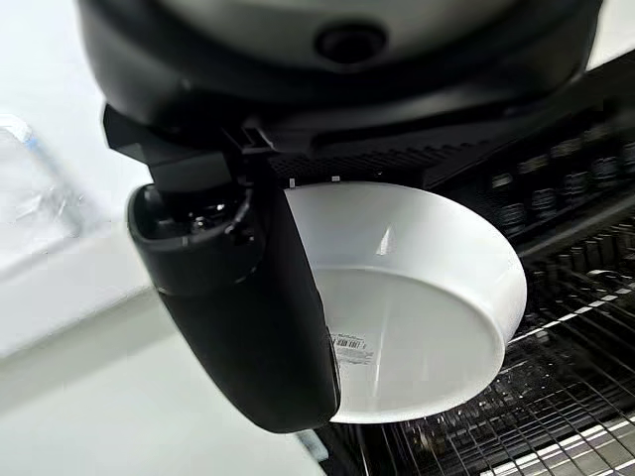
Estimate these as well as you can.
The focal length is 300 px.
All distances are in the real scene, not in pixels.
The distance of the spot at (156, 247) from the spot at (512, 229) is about 0.250 meters.
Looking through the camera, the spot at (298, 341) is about 0.069 meters away.
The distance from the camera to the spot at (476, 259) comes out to 0.111 meters.
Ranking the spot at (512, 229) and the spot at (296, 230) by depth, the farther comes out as the spot at (512, 229).
